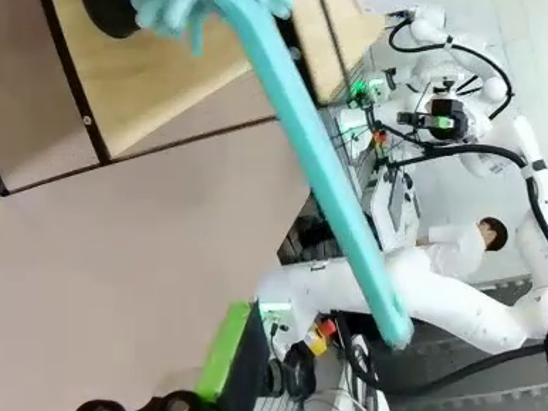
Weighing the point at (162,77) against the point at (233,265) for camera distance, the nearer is the point at (162,77).
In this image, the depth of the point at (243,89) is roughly 100.4 cm.
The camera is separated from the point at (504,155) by 106.0 cm.
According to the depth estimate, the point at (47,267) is 50.3 cm from the camera.
